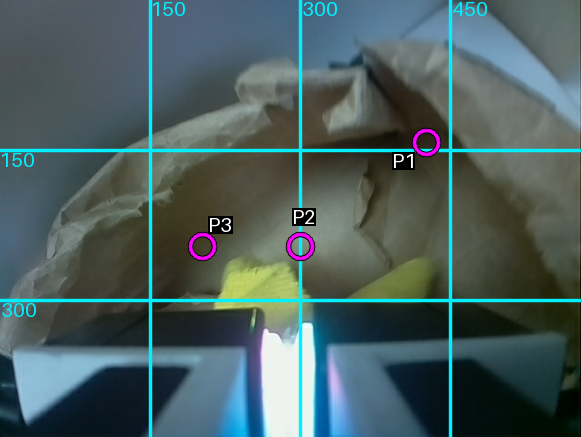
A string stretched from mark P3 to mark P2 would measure 6 cm.
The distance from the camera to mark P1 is 16 cm.
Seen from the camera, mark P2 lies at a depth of 18 cm.
